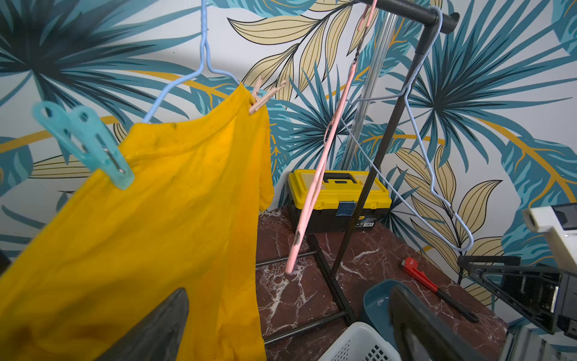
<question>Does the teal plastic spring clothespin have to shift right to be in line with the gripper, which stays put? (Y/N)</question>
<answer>Y</answer>
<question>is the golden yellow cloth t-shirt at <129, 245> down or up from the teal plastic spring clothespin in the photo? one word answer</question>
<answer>down</answer>
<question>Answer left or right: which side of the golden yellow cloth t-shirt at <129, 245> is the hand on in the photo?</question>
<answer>right</answer>
